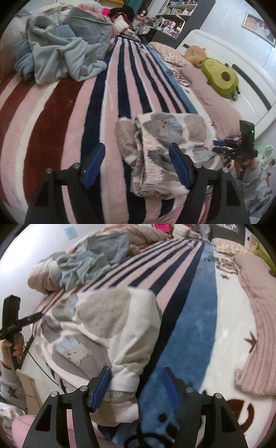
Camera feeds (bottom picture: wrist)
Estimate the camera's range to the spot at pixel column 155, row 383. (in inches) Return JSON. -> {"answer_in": 5}
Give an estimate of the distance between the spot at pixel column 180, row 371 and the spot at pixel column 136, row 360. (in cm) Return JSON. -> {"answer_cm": 6}
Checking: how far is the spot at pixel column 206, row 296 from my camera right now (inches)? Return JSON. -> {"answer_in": 7}
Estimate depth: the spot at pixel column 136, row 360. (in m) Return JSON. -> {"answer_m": 0.12}
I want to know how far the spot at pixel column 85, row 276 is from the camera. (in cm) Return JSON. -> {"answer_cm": 37}
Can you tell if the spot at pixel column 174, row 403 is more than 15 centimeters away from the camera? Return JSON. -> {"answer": false}
